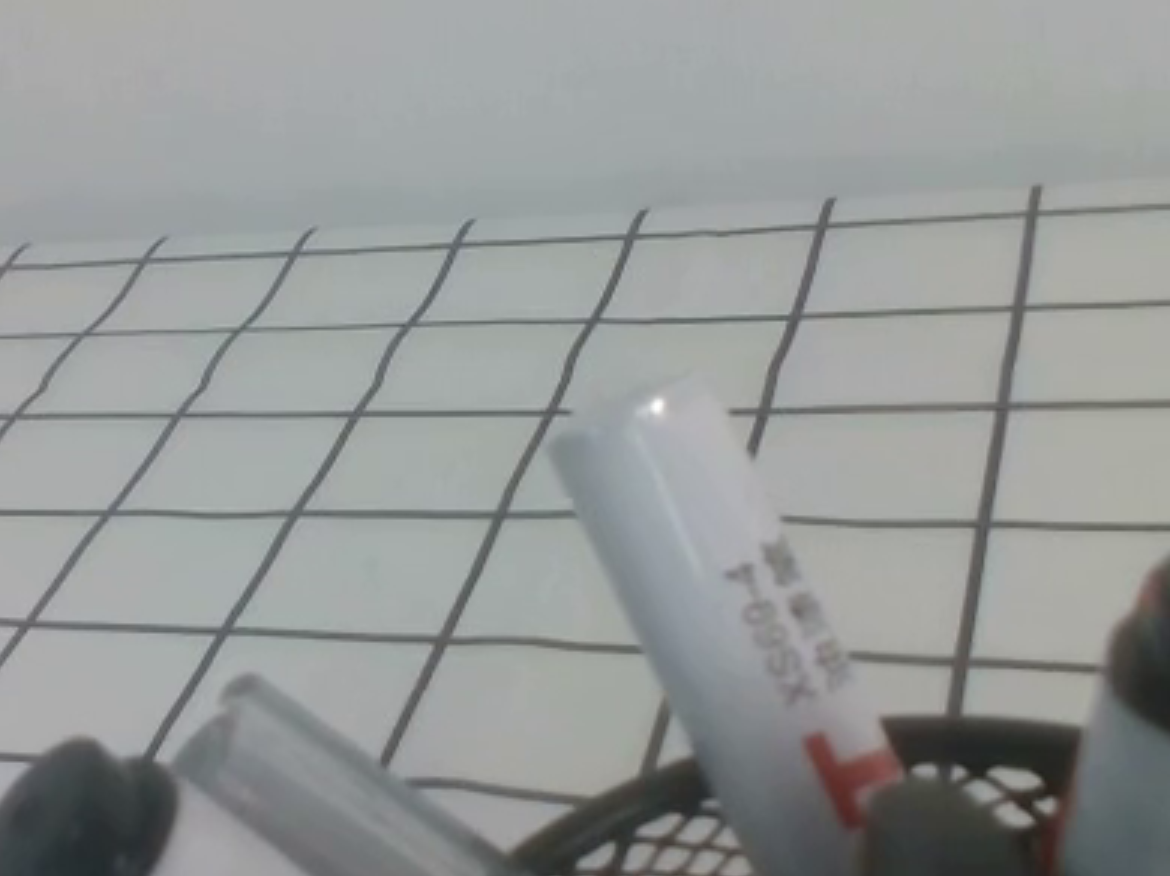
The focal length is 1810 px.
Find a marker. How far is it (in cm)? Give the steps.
Position in the image: (745, 652)
Edge pixels: (686, 724), (841, 647)
Apparent size = √((841 - 686)² + (724 - 647)²) = 173 px
Real size ≈ 1.4 cm
Distance from the camera = focal length × real size / apparent size = 1810 × 1.4 / 173 = 14.6 cm
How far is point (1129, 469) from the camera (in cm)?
34.3
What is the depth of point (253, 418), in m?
0.436
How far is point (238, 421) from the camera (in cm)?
43.7
